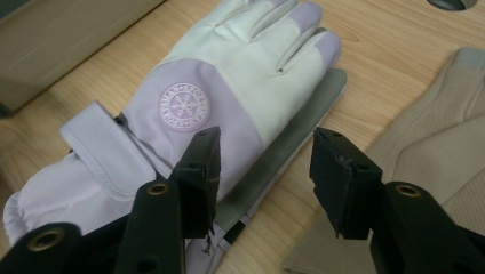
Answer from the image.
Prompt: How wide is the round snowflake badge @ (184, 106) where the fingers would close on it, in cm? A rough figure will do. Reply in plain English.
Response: Around 3 centimetres, I'd say.

